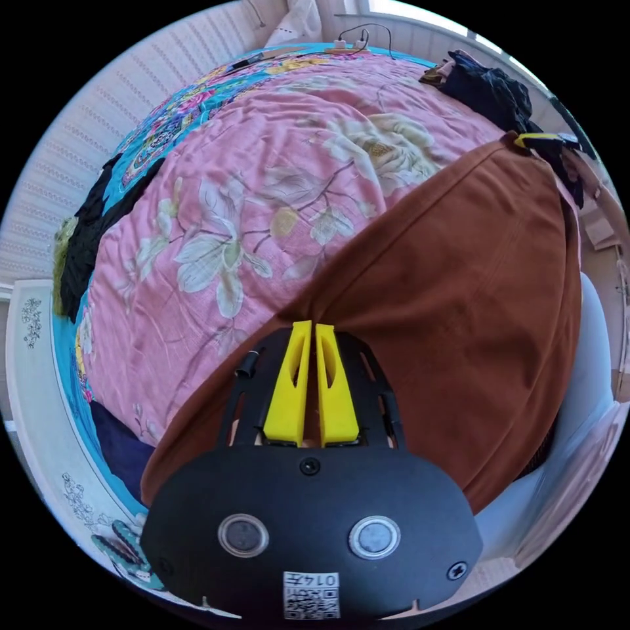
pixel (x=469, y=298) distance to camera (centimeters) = 13.6
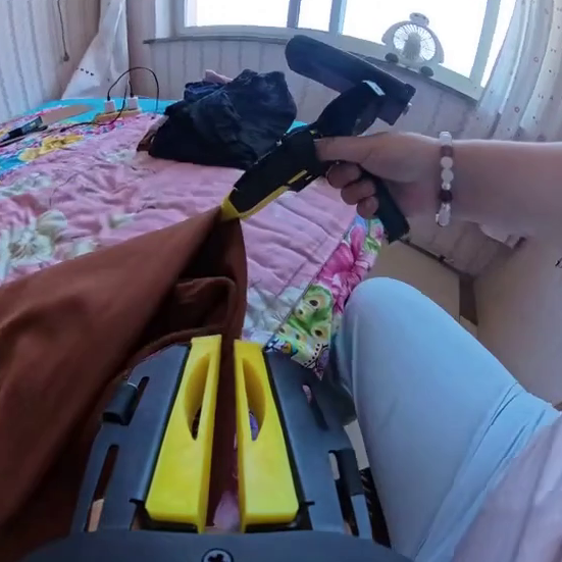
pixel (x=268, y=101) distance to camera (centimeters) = 69.2
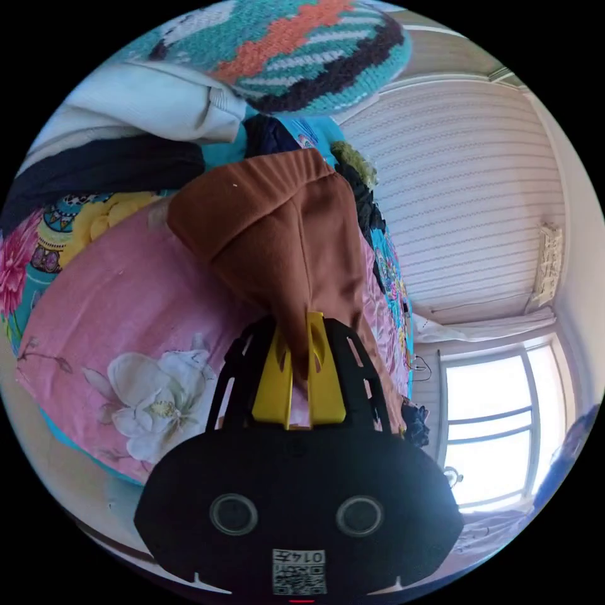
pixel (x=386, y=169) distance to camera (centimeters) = 122.2
